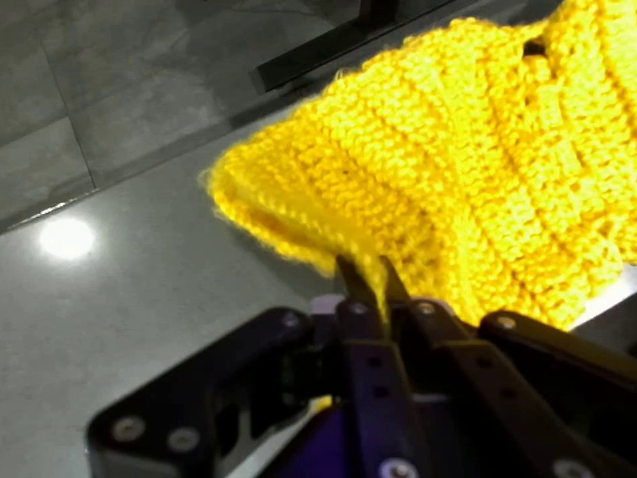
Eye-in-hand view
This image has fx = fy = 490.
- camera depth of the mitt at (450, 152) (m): 0.23
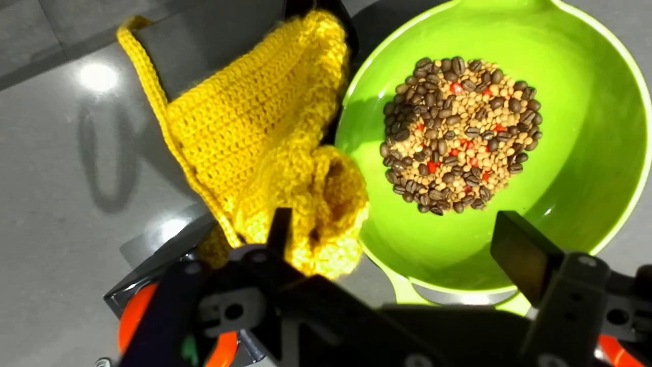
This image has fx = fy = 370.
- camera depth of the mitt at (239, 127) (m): 0.30
